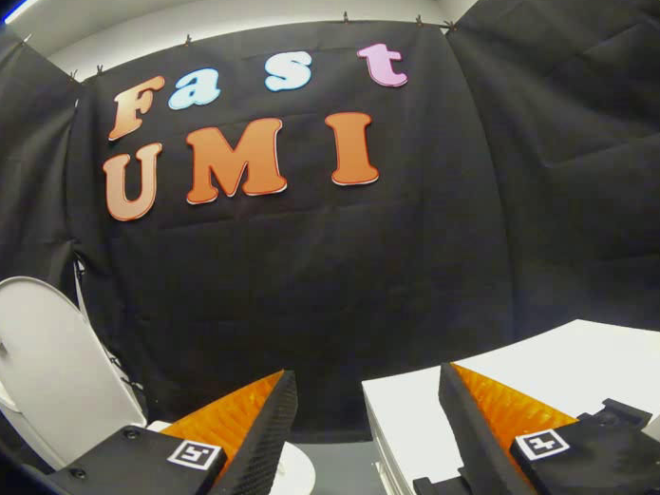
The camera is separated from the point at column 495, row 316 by 110.1 centimetres.
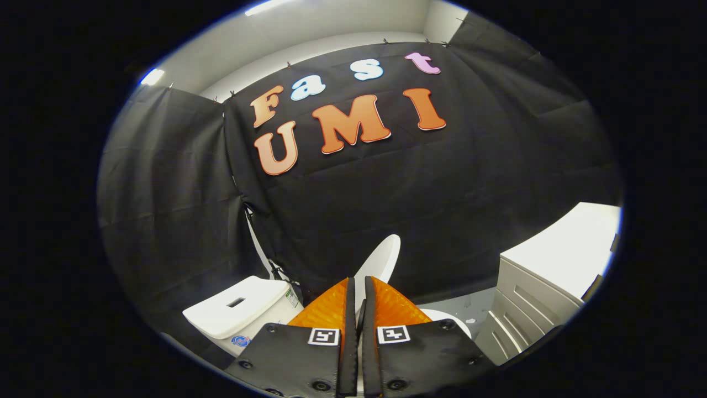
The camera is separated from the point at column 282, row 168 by 104.5 centimetres.
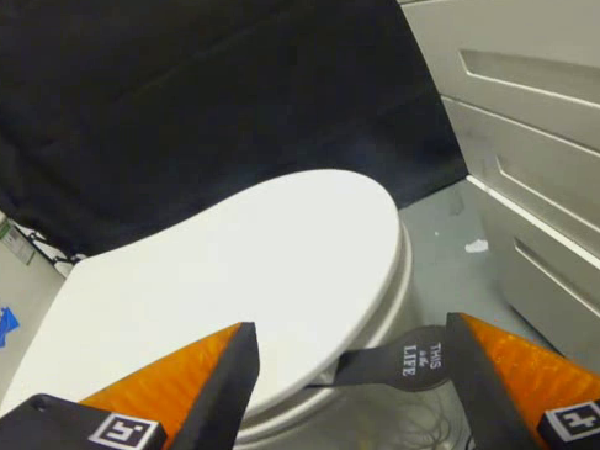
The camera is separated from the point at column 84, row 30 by 85.1 centimetres.
